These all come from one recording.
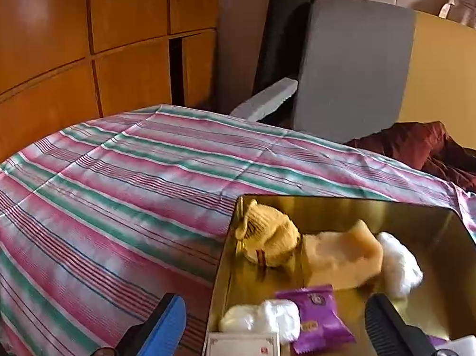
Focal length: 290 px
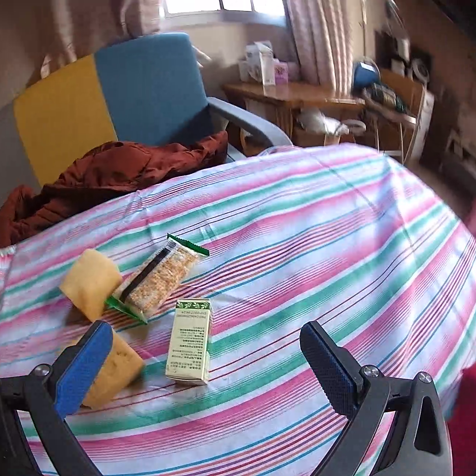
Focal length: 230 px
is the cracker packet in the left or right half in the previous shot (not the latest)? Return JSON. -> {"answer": "right"}
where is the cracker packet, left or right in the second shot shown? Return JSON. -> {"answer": "left"}
